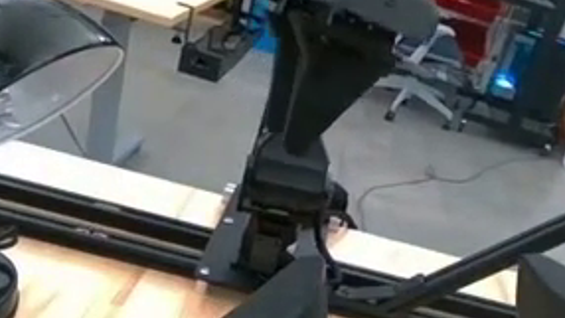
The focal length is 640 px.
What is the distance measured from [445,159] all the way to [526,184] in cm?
50.1

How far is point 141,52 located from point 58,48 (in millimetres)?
3609

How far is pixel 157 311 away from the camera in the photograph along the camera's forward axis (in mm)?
627

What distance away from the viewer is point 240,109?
3526 mm

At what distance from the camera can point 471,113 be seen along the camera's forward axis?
14.277 feet

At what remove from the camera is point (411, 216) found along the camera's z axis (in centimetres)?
291.7

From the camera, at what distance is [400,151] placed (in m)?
3.602

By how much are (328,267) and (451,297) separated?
0.150 meters

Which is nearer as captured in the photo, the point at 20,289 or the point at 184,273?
the point at 20,289

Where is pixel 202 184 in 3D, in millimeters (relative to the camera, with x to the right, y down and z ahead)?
(-319, 109, 2714)

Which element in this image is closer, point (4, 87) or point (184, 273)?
point (4, 87)

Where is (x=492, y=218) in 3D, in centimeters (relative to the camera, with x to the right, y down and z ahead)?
(105.3, 29.6, 308.3)

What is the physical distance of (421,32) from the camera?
0.998 ft

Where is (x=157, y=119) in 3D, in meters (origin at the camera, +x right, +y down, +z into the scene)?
(-0.584, -0.185, 3.168)

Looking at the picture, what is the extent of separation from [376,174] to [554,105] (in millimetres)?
1711

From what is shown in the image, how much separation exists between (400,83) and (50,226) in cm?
376.1

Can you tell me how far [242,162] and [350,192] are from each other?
521mm

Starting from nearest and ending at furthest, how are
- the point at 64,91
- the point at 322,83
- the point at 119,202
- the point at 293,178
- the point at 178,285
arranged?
the point at 322,83, the point at 64,91, the point at 293,178, the point at 178,285, the point at 119,202

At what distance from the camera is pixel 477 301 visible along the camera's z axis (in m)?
0.724

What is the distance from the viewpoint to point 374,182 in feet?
10.322

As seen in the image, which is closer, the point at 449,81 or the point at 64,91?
the point at 64,91

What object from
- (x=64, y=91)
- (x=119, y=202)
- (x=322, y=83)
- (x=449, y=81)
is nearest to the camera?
(x=322, y=83)

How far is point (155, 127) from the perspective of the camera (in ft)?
10.150
